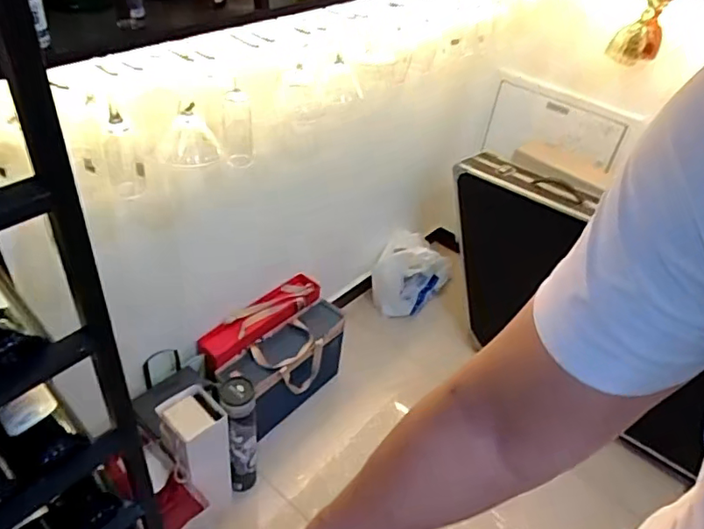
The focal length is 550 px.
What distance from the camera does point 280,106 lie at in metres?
1.100

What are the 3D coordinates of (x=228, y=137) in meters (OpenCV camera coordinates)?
(-0.250, -0.258, 1.107)

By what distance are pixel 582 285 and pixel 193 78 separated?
86.7 cm

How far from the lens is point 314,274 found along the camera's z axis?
193.1 centimetres

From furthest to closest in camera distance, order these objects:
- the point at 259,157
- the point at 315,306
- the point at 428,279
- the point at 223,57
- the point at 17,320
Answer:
the point at 428,279 → the point at 315,306 → the point at 259,157 → the point at 223,57 → the point at 17,320

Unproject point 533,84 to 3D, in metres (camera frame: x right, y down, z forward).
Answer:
(0.543, -0.538, 1.637)

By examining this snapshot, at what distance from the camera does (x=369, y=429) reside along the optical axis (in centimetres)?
278.8

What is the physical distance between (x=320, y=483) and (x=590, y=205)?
1696 millimetres

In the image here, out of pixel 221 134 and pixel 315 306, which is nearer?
pixel 221 134

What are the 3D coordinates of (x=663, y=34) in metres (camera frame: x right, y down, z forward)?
(0.829, -0.612, 1.460)

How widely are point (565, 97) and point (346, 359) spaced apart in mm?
1108

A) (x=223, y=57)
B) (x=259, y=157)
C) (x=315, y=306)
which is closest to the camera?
(x=223, y=57)

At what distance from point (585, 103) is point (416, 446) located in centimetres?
152.4

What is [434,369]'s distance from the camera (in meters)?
2.095

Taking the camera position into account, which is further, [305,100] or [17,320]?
[305,100]

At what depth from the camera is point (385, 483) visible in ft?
1.477

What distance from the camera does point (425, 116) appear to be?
5.503 ft

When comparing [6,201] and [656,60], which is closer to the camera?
[6,201]

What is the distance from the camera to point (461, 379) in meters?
0.397

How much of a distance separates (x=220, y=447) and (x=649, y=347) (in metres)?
1.109

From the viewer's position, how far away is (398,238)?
2131mm

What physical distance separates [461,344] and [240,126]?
1.319 metres

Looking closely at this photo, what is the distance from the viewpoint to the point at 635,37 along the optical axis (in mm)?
1419
